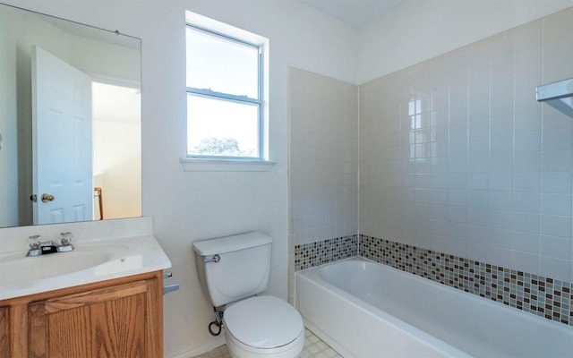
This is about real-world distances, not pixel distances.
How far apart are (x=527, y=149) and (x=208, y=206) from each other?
1930 millimetres

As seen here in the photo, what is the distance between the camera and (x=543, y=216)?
1.47m

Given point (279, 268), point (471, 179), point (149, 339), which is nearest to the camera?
point (149, 339)

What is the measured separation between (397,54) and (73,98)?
88.9 inches

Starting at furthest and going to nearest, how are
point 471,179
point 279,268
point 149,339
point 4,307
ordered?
1. point 279,268
2. point 471,179
3. point 149,339
4. point 4,307

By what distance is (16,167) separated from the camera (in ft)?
4.11

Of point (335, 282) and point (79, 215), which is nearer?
point (79, 215)

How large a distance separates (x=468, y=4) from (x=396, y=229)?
1654mm

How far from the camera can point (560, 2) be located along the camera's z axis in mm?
1407

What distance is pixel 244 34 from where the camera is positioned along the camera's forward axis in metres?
1.91

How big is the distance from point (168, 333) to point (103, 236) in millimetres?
717

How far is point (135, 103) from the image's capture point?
1.52 meters

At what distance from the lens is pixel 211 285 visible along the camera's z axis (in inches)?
61.2

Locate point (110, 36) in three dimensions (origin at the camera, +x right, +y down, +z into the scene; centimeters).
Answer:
(-96, -78, 145)

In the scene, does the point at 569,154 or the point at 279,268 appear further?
the point at 279,268

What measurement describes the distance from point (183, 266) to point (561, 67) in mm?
2396

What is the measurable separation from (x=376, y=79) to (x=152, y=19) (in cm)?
176

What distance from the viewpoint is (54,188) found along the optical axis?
1342mm

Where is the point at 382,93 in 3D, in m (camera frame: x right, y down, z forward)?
(0.83, -0.74, 2.30)

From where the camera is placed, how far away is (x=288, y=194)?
82.6 inches

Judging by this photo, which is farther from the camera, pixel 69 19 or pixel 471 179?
pixel 471 179

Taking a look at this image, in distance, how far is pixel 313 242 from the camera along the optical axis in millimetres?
2242

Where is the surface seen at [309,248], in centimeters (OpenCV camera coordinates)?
(19, 57, 221)
